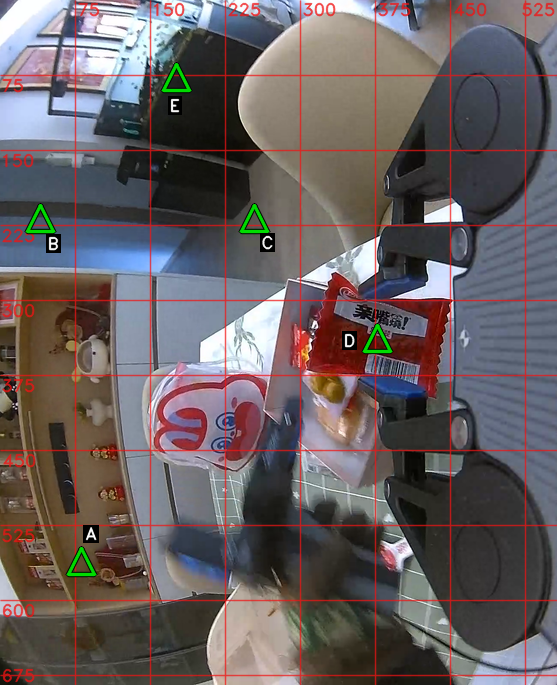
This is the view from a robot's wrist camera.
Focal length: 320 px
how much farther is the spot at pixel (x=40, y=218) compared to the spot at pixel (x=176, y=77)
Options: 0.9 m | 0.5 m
0.9 m
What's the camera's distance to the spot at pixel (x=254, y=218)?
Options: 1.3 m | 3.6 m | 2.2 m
2.2 m
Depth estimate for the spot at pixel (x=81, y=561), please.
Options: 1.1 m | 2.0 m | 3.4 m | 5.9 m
1.1 m
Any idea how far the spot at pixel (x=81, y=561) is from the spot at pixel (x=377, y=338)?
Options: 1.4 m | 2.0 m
2.0 m
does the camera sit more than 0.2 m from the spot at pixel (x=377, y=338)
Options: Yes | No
No
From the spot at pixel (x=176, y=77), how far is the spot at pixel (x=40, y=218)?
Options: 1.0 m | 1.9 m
1.9 m
